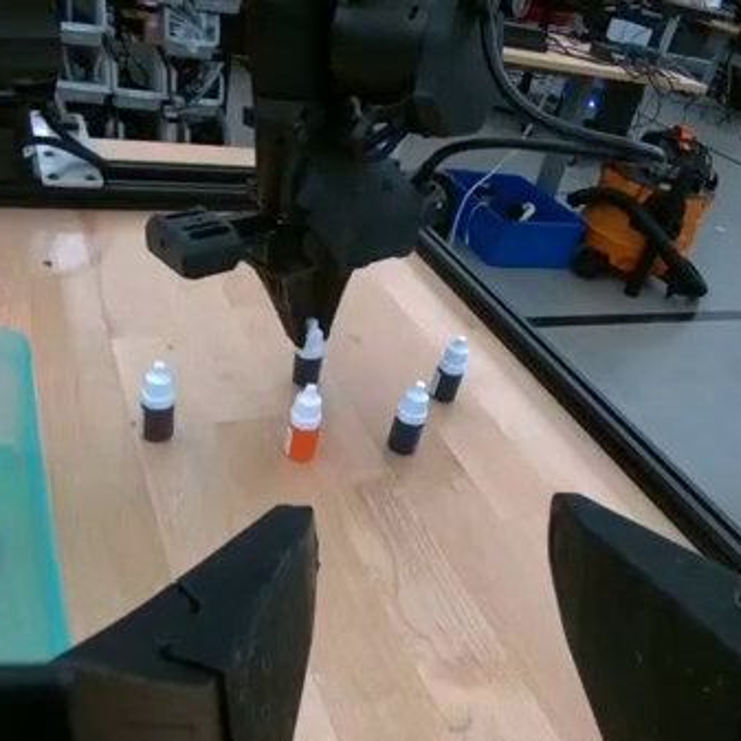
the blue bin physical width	0.48 m.
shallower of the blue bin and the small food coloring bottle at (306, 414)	The small food coloring bottle.
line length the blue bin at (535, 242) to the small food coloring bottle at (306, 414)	2.55 m.
